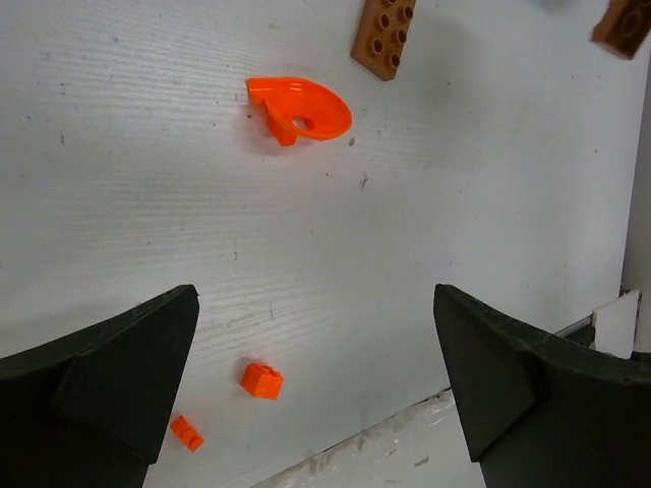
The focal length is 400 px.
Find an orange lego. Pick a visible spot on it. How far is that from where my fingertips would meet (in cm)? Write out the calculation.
Where the fingertips would meet: pixel (312, 293), depth ~ 14.9 cm
Orange lego: pixel (262, 381), depth ~ 21.6 cm
Ahead = object depth - fingertip depth = 21.6 - 14.9 = 6.7 cm
Right of the fingertips ~ -3.0 cm
Down from the fingertips ~ 5.6 cm
Straight-line distance = sqrt(ahead**2 + right**2 + down**2) = sqrt(6.7**2 + (-3.0)**2 + 5.6**2) = 9.2 cm
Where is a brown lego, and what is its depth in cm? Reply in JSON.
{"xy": [385, 20], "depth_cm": 23.9}
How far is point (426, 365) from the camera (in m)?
0.331
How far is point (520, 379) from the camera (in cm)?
8.4
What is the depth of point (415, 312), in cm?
31.1
